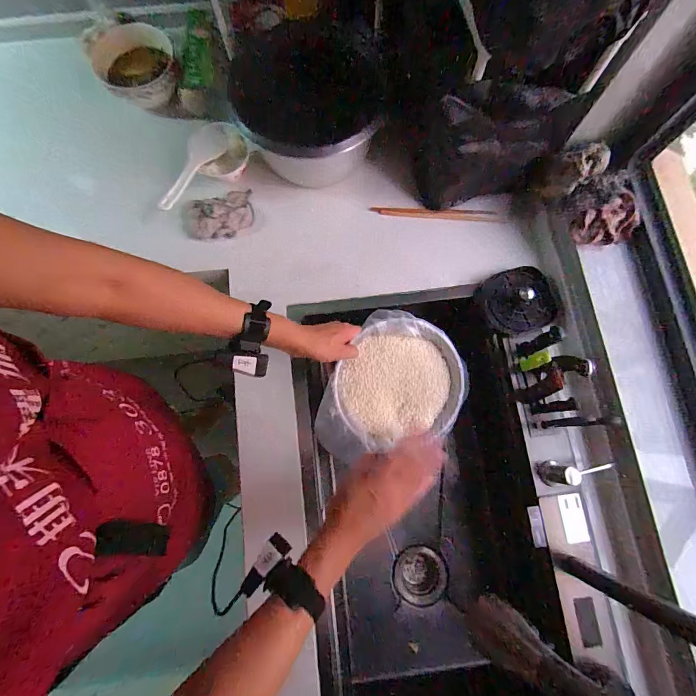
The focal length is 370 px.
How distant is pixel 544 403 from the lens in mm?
604

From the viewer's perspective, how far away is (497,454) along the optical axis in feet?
2.572

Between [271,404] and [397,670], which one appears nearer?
[271,404]

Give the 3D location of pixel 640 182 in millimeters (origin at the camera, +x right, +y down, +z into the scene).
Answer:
(456, -257, 573)

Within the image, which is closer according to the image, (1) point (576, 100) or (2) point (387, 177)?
(1) point (576, 100)

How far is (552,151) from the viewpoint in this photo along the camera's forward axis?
1.951ft

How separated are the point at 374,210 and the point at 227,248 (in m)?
0.287

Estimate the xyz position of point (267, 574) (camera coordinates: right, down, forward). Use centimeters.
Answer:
(-9.5, 26.7, 43.4)

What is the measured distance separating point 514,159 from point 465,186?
0.288 ft

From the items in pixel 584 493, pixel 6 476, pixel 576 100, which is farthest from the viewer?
pixel 584 493

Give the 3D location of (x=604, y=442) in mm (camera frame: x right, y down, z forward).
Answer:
(395, 145, 568)

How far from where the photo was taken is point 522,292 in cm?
62.2

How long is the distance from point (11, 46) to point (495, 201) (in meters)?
1.044

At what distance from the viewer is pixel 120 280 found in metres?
0.364

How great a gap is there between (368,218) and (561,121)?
0.334 m

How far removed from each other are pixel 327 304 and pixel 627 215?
20.10 inches

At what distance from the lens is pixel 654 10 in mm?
412

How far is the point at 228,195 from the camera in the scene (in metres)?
0.694

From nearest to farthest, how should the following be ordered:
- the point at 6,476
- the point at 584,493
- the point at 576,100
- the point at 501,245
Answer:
the point at 6,476 → the point at 576,100 → the point at 584,493 → the point at 501,245

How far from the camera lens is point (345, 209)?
2.328 feet

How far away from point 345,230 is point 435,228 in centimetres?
17.0

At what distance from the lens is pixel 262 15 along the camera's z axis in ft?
2.009

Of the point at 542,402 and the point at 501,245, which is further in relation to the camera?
the point at 501,245
